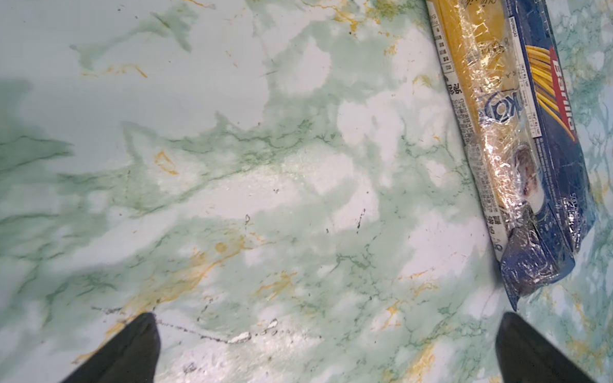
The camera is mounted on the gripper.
Camera-to-point at (428, 194) range (cm)? Just the number.
25.2
Not the pixel distance, the real one: how far is the point at (428, 194) from the point at (593, 205) (cm)? Just the number.
19.0
Is the point at (341, 297) farther from the camera than the point at (224, 5)? Answer yes or no.
Yes.
